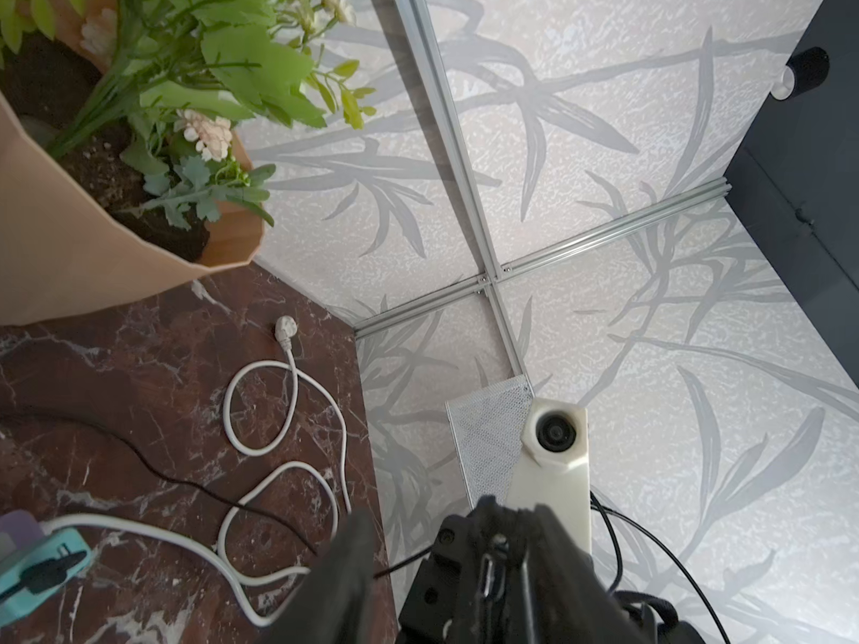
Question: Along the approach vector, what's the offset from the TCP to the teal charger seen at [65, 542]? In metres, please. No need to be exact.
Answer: The teal charger seen at [65, 542] is 0.08 m ahead.

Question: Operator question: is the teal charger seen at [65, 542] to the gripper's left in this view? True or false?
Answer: true

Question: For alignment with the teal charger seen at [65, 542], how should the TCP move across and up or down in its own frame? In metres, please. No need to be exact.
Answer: To line the gripper up with the teal charger seen at [65, 542] in its own frame, it should move 0.23 m to the left and 0.13 m down.

